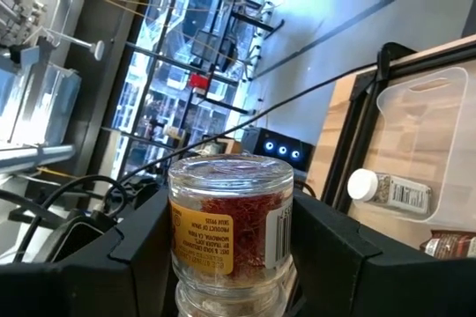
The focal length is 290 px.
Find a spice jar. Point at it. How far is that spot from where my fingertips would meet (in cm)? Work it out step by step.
Where the fingertips would meet: pixel (234, 205), depth ≈ 10.9 cm
Spice jar: pixel (400, 195), depth ≈ 39.7 cm
Ahead = object depth − fingertip depth = 39.7 − 10.9 = 28.8 cm
Right of the fingertips ≈ 26.1 cm
Down from the fingertips ≈ 3.5 cm
Straight-line distance = √(ahead² + right² + down²) = √(28.8² + 26.1² + 3.5²) = 39.0 cm
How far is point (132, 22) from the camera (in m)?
3.993
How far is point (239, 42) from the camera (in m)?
4.010
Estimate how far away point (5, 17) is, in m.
2.881
